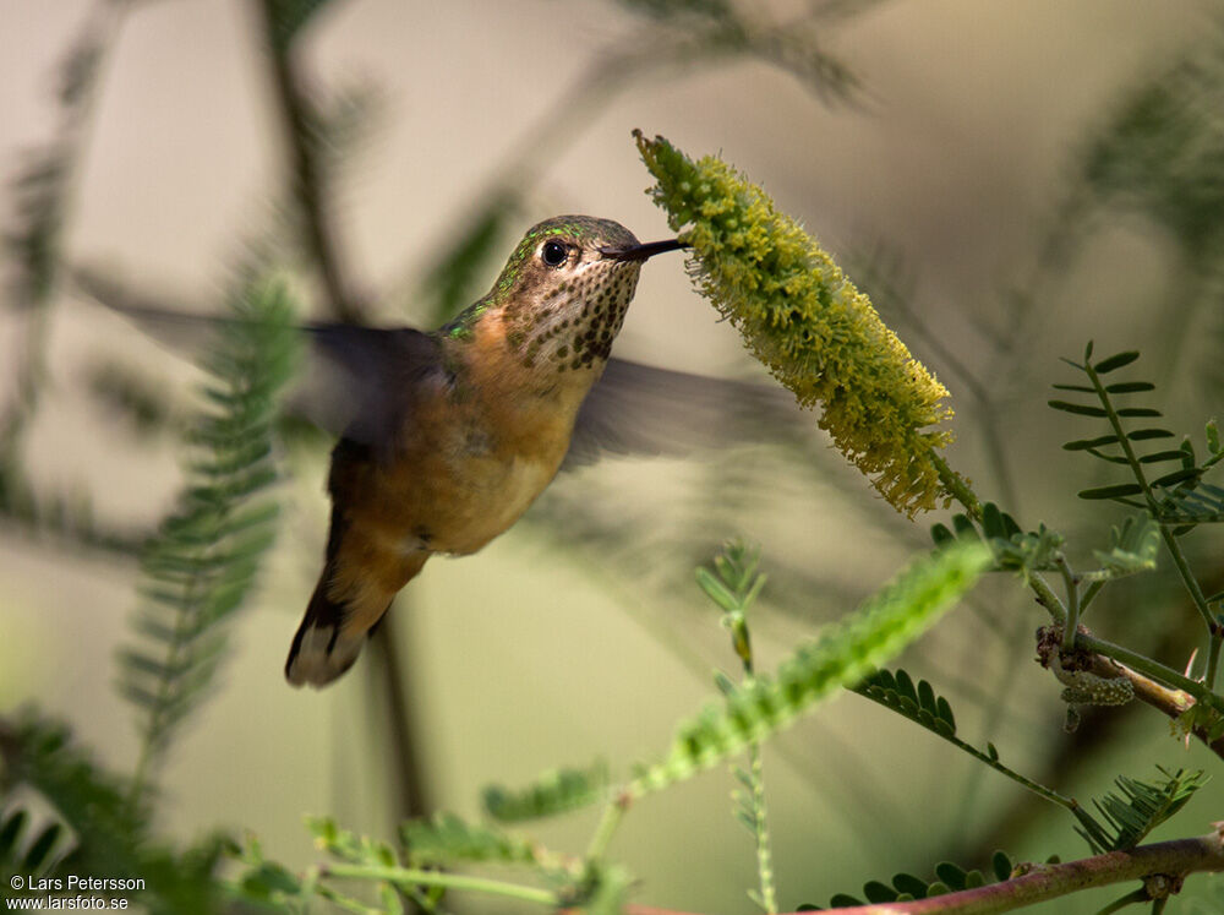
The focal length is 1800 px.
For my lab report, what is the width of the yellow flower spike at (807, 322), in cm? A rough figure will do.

2 centimetres

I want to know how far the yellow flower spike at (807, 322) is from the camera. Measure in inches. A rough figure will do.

11 inches

